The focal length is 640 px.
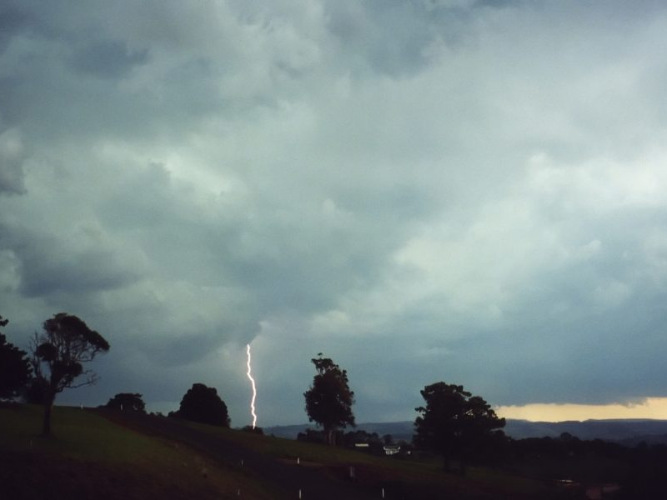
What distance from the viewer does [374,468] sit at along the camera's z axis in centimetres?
6924

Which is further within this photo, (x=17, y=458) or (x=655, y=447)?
(x=655, y=447)

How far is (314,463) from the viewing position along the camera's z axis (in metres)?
69.4

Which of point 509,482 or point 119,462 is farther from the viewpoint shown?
point 509,482

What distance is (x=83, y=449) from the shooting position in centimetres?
4848

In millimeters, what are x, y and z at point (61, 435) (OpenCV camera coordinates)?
(-23608, 16074, 54973)

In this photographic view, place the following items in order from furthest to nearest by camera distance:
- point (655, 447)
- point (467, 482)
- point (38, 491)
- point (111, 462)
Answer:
point (467, 482)
point (655, 447)
point (111, 462)
point (38, 491)

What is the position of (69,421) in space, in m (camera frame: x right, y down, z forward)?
(-29.52, 19.15, 70.92)

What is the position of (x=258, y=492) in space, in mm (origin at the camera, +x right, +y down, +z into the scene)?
(-5614, 18057, 47265)

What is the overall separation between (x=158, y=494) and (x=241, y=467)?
20.0m

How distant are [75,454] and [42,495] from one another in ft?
40.3

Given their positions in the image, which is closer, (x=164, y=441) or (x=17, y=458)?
(x=17, y=458)

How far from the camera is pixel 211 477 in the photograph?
4829 centimetres

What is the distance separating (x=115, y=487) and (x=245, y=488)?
1225 cm

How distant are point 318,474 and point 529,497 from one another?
20.5m

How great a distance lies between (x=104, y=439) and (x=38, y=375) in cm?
821

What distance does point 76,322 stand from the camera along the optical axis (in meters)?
58.5

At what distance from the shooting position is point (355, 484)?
59119mm

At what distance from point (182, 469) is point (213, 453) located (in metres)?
16.5

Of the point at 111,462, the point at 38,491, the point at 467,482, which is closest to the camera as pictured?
the point at 38,491

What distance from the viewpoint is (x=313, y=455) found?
259ft

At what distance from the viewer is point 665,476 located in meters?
42.8

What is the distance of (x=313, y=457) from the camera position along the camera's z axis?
76.8 metres
